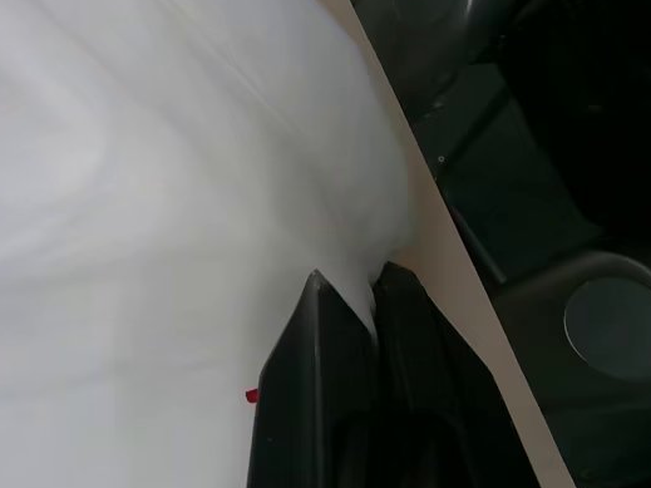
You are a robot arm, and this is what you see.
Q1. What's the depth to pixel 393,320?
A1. 0.073 m

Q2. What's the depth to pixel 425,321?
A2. 0.073 m

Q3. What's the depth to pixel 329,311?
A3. 0.074 m

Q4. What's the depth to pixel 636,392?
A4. 0.276 m

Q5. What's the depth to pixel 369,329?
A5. 0.075 m

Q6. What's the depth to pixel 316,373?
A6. 0.064 m

